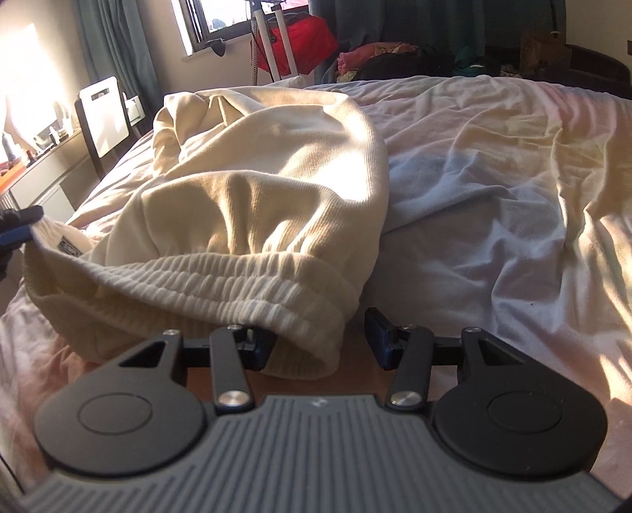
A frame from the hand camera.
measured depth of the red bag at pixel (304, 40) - 1.058 m
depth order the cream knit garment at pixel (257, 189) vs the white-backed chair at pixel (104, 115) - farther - the white-backed chair
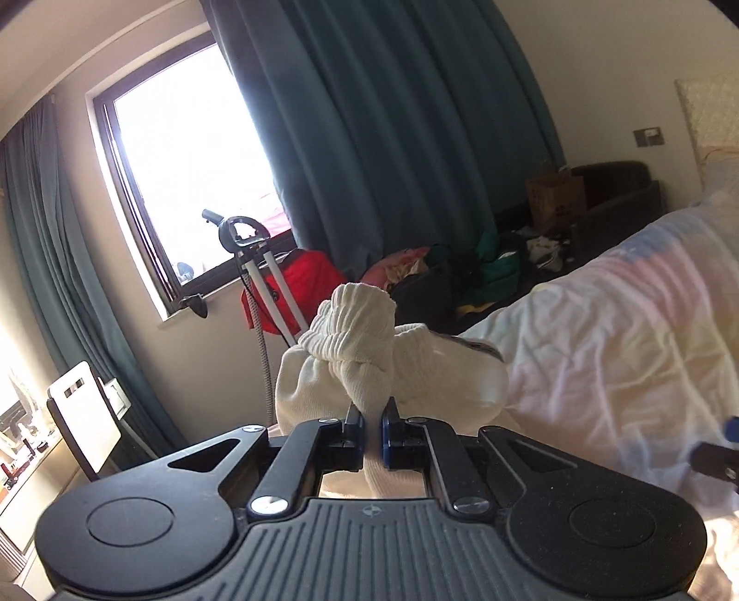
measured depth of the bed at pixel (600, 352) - 0.375 m
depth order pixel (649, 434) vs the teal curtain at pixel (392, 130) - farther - the teal curtain at pixel (392, 130)
